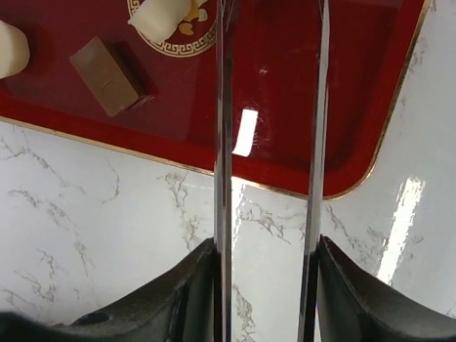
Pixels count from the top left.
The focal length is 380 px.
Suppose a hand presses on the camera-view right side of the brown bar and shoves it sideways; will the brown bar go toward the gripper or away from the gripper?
away from the gripper
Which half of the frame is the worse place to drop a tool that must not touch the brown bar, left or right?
left
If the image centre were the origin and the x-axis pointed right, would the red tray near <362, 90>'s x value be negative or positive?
positive
